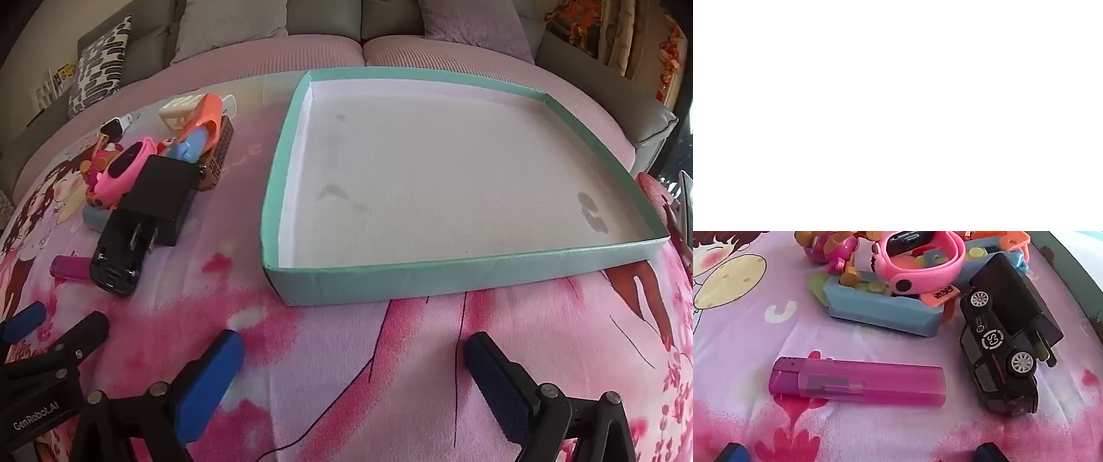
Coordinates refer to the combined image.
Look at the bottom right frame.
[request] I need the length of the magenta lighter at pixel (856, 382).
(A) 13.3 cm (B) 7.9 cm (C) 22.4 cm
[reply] B
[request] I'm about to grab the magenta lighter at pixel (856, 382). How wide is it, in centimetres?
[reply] 1.8 cm
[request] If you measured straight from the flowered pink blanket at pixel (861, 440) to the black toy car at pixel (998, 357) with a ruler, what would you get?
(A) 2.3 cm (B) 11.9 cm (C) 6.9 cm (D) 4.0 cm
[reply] C
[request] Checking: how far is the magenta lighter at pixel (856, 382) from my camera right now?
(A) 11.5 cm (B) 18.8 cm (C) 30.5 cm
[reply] A
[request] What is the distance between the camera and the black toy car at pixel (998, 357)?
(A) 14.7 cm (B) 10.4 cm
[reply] B
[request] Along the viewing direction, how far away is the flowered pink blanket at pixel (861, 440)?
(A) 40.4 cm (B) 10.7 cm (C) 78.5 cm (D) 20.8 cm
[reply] B
